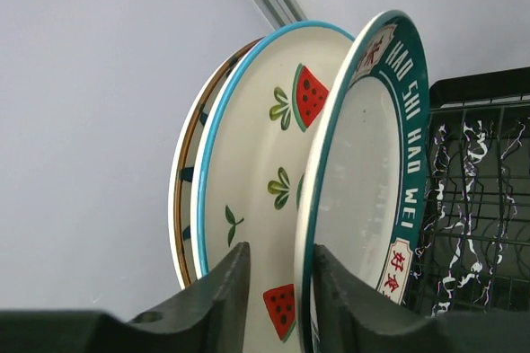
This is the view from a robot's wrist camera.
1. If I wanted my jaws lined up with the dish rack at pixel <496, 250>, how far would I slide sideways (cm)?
right 25.1 cm
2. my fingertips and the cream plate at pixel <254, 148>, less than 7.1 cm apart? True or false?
true
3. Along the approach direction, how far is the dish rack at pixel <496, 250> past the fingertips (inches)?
6.0 in
